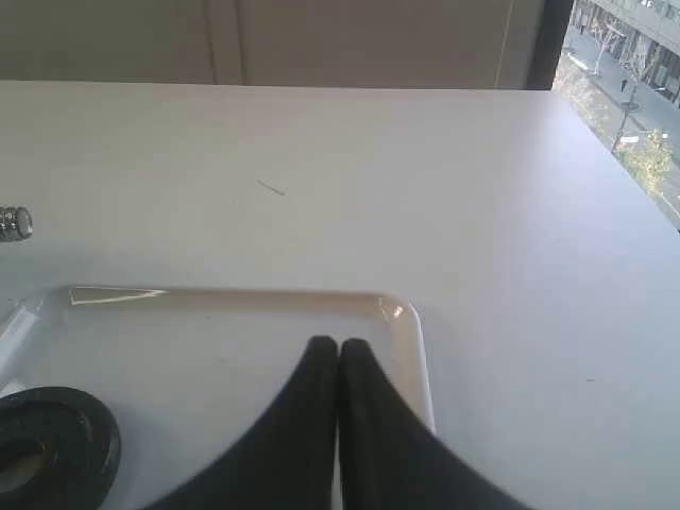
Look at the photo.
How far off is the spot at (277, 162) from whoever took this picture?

52.6 centimeters

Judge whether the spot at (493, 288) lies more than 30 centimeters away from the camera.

yes

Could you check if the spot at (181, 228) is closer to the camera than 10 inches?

no

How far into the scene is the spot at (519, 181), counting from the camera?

48.4 centimeters

